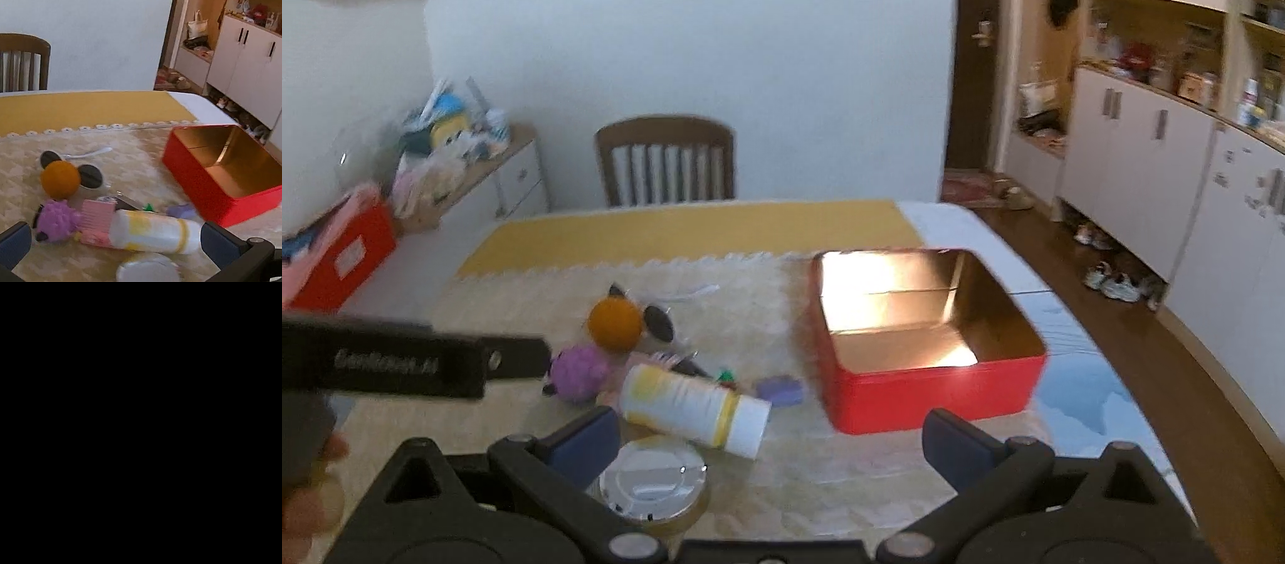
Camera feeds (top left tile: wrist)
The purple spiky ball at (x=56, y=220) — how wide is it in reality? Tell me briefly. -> Best guess: 4.6 cm.
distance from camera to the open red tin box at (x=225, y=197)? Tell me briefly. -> Roughly 32.9 cm from the viewpoint.
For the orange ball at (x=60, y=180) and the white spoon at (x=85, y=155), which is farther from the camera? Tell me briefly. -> The white spoon is further.
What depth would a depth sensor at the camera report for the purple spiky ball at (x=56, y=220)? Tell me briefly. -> That's 28.5 cm.
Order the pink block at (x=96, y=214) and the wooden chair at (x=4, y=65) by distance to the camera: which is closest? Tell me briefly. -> The pink block.
